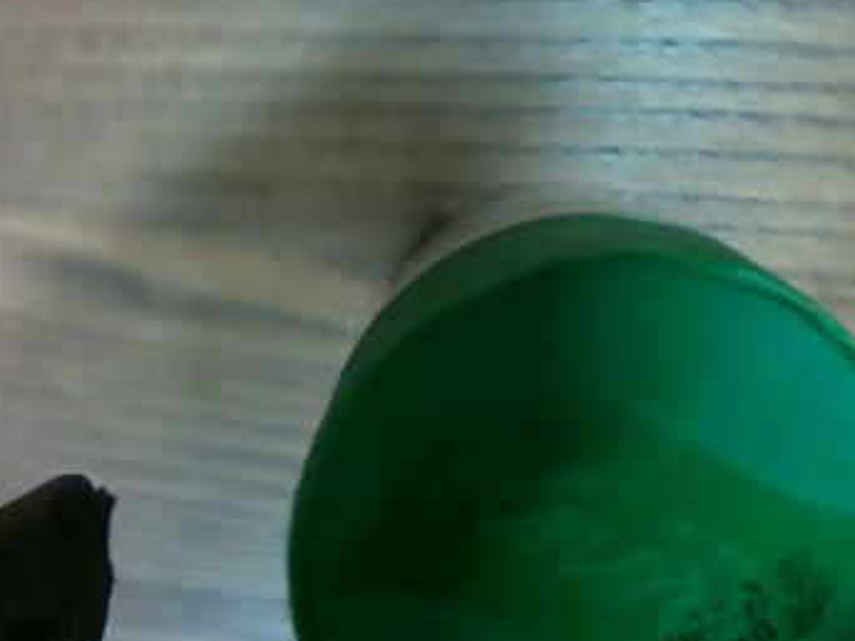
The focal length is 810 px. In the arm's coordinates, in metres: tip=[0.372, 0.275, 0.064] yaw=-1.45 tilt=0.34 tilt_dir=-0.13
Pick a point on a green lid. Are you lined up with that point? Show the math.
Green lid: at (615, 495)
Spot straight below the gripper: (530, 523)
Offset right in the image ~ 0.005 m
Offset up in the image ~ 0.014 m
Image right, in the arm's axes = (cos(yaw), sin(yaw)) = (cos(-1.45), sin(-1.45)) = (0.121, -0.993)
Image up, in the arm's axes = (-sin(yaw), cos(yaw)) = (0.993, 0.121)
Move = offset right * image right + offset up * image up = 0.005 * (0.121, -0.993) + 0.014 * (0.993, 0.121) = (0.015, -0.003) m
New position = tip + move = (0.372, 0.275) + (0.015, -0.003) = (0.387, 0.272) m
Length of the move = sqrt(0.015**2 + (-0.003)**2) = 0.015 m
Lined up (within 0.02 m)? 0.015 < 0.02, so yes
